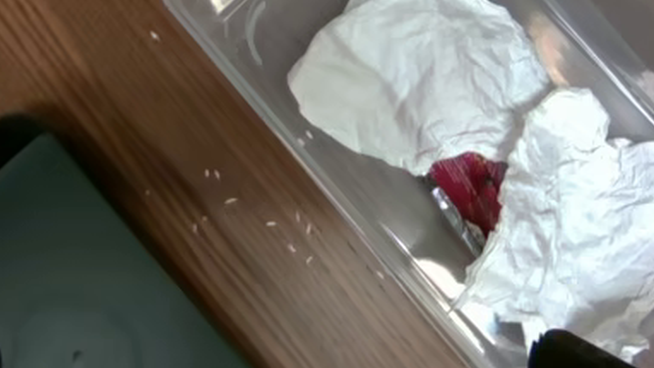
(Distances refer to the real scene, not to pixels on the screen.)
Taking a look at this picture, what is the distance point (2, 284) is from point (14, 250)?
0.078ft

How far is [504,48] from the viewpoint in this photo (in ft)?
1.059

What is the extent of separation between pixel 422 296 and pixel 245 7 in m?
0.207

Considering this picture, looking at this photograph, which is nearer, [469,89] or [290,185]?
[469,89]

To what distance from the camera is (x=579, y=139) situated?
329mm

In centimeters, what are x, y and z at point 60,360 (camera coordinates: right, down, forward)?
(-17.0, 11.3, 34.4)

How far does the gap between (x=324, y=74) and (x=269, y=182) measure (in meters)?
0.077

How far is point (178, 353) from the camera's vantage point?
0.346 m

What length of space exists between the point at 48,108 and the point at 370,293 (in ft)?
0.772

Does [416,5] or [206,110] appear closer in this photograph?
[416,5]

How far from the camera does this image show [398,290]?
1.159 feet

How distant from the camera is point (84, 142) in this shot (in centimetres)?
34.0

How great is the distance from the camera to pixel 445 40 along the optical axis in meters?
0.307

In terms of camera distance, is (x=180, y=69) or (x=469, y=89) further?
(x=180, y=69)

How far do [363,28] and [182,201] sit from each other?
0.499ft

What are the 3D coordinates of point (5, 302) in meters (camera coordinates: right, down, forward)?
(-0.206, 0.076, 0.340)

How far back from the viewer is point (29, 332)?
13.46 inches

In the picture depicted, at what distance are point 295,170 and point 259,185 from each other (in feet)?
0.080

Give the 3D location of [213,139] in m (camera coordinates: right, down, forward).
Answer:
(-0.072, -0.028, 0.344)

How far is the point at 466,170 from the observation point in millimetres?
316

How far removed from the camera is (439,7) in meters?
0.311
